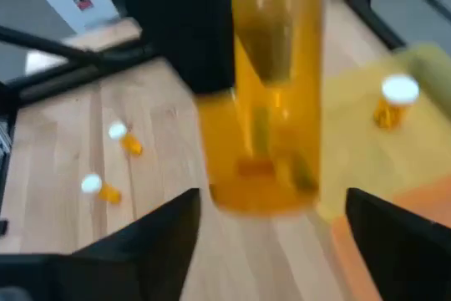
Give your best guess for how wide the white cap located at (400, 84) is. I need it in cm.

That'd be about 5 centimeters.

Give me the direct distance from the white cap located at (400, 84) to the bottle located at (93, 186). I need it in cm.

About 44 centimeters apart.

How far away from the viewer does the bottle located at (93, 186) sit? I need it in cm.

That's 37 centimeters.

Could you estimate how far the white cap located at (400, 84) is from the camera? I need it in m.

Close to 0.36 meters.

